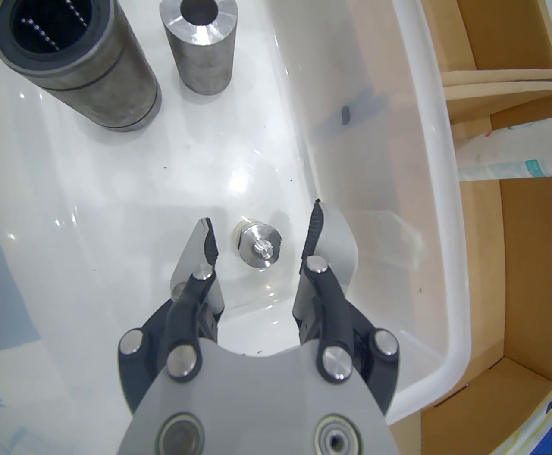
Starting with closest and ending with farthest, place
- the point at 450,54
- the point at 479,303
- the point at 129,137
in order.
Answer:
the point at 129,137 < the point at 450,54 < the point at 479,303

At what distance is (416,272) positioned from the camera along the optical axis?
0.09 metres

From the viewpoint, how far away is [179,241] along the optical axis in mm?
150

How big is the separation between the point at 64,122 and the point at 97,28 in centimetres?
9.2

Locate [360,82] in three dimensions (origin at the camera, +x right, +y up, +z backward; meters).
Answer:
(0.045, 0.065, -0.093)

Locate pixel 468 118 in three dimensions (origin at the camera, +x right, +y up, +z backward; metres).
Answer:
(0.193, 0.096, -0.173)

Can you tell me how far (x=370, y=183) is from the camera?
0.346 feet

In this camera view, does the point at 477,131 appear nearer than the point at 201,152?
No

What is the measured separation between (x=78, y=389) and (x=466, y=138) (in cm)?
40.4

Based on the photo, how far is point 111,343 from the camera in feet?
0.48

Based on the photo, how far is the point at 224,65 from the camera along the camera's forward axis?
0.12m

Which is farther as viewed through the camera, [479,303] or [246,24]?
[479,303]

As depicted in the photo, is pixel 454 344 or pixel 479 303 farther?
pixel 479 303

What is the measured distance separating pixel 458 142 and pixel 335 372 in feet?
0.74

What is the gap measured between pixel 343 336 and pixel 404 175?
0.07m

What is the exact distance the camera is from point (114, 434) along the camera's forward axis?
150 millimetres

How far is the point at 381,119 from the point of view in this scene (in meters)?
0.09

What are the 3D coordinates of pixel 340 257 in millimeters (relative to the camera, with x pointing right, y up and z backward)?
(35, -17, -96)

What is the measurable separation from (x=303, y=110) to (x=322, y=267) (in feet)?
0.39

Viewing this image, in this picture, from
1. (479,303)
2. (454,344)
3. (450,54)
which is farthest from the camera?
(479,303)

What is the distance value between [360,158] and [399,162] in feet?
0.08

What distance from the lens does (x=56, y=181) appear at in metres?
0.13

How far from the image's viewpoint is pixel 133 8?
0.13 meters
